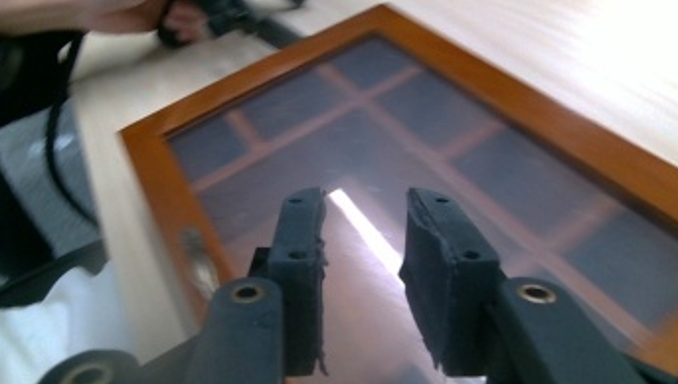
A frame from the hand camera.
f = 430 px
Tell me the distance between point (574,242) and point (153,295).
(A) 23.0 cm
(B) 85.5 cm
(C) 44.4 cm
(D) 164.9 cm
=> A
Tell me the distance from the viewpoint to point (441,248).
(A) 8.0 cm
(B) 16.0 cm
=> A
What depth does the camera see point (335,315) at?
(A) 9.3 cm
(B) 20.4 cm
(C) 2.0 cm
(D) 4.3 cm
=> B
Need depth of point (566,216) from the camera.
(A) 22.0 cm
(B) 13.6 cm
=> A
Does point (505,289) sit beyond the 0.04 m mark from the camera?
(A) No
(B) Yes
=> B
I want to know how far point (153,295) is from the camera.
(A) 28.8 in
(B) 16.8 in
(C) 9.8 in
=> C
